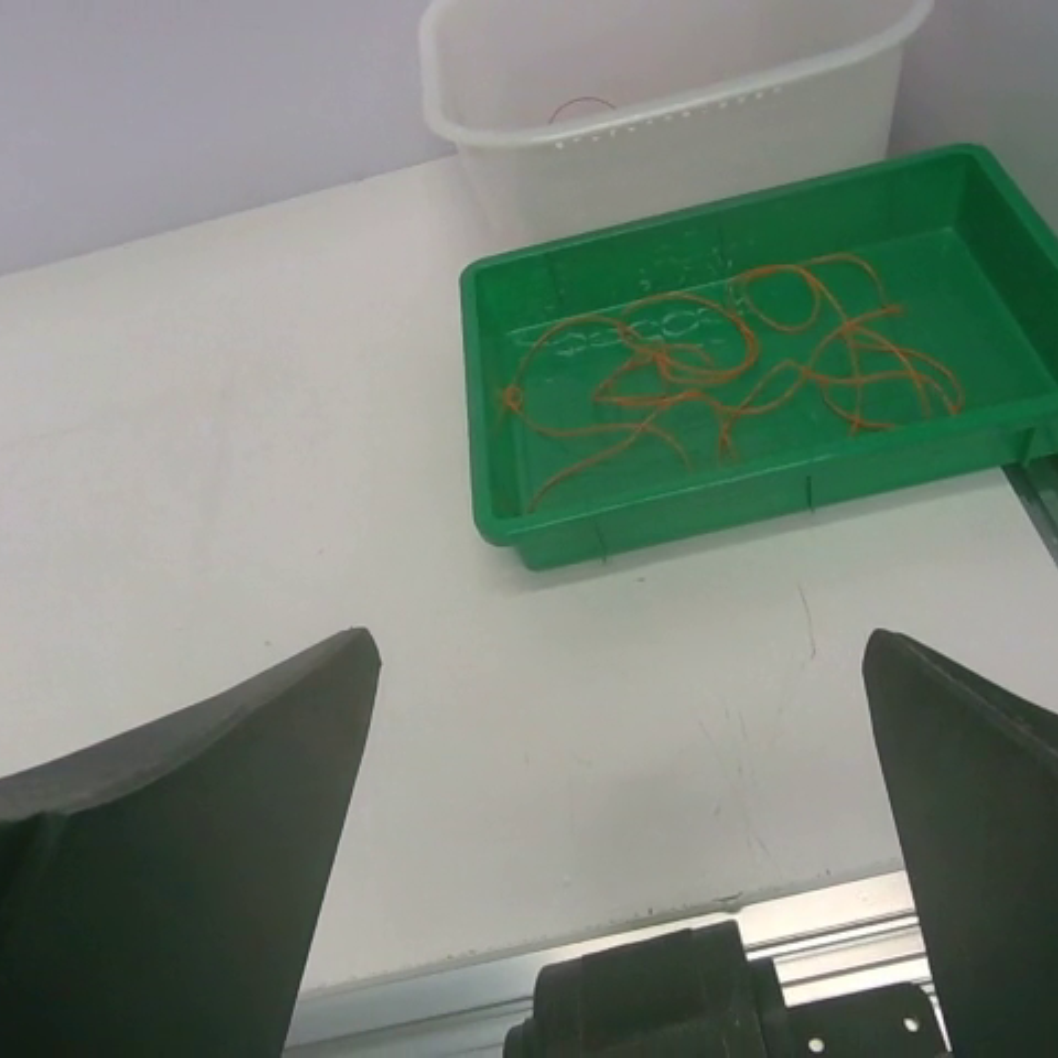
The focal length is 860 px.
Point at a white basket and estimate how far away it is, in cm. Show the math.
Pixel: (677, 131)
Opposite edges: (428, 121), (889, 121)
Span in the image = 889 - 428 = 461 px
True span ≈ 31.3 cm
Distance = focal length * true span / span in the image = 860 * 31.3 / 461 = 58.4 cm
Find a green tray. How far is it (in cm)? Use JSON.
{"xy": [992, 296], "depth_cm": 58.4}
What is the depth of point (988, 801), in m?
0.095
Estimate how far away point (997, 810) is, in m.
0.093
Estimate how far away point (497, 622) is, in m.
0.507
